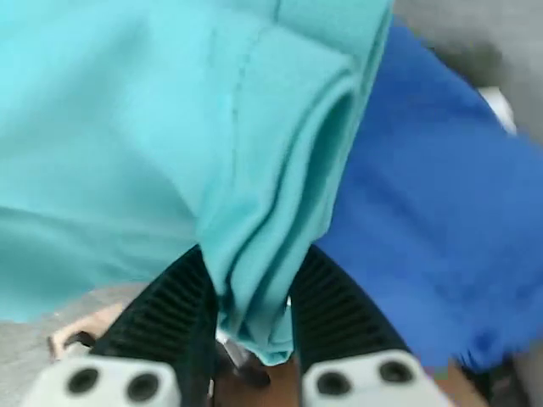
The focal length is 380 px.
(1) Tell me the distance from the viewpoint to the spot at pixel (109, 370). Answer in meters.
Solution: 0.075 m.
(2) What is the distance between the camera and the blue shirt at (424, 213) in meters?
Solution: 0.231 m.
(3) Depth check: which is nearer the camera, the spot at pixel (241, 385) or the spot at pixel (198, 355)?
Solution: The spot at pixel (198, 355).
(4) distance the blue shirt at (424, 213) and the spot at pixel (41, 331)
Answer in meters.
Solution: 0.281 m.
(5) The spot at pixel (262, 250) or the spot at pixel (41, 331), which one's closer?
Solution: The spot at pixel (262, 250).
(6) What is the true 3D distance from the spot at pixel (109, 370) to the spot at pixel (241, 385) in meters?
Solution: 0.322 m.
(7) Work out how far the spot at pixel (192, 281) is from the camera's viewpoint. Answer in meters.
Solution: 0.106 m.
